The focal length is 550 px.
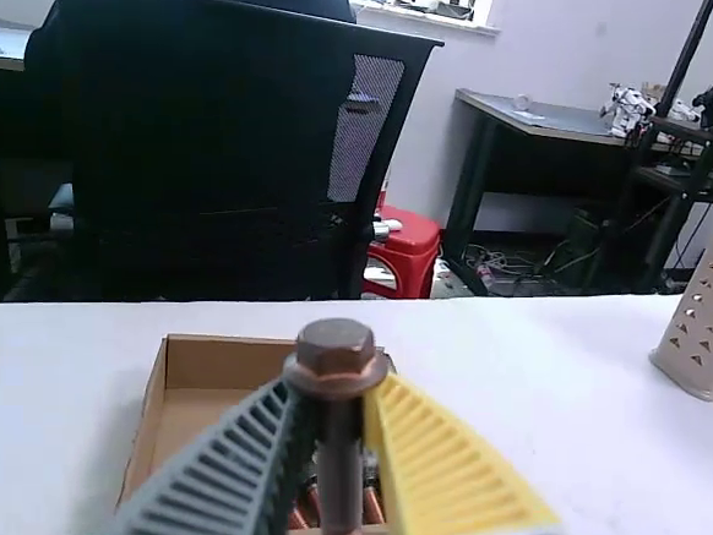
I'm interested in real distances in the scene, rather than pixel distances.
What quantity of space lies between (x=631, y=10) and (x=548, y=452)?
2303 millimetres

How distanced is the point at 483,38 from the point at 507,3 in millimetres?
148

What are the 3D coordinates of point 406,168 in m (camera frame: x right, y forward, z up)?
(0.202, 2.251, 0.404)

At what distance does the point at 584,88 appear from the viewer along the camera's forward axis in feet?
7.529

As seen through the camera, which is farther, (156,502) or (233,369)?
(233,369)

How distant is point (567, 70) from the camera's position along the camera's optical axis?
7.365ft

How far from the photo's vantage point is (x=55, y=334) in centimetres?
41.7

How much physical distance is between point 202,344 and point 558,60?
222.8 centimetres

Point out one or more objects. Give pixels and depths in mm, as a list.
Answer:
- bolt (336, 349): 114 mm

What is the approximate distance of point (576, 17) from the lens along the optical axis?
7.093 ft

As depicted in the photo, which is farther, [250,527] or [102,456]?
[102,456]

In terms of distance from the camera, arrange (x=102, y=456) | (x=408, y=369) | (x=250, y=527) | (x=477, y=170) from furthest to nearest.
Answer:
(x=477, y=170) → (x=408, y=369) → (x=102, y=456) → (x=250, y=527)

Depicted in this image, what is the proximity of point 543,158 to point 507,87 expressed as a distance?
0.319m

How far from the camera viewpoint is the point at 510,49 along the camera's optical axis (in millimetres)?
2151

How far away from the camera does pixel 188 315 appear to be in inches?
19.21

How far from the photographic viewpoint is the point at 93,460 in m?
0.327

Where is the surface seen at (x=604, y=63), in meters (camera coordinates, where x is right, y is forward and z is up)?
(1.010, 2.267, 0.833)

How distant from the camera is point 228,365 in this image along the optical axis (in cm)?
39.4
